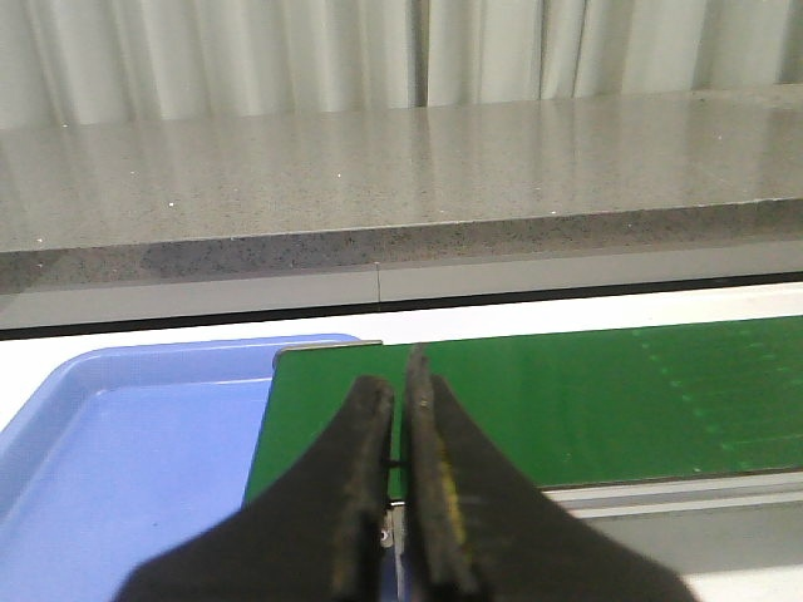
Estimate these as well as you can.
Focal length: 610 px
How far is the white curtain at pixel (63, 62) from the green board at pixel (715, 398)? 1172 millimetres.
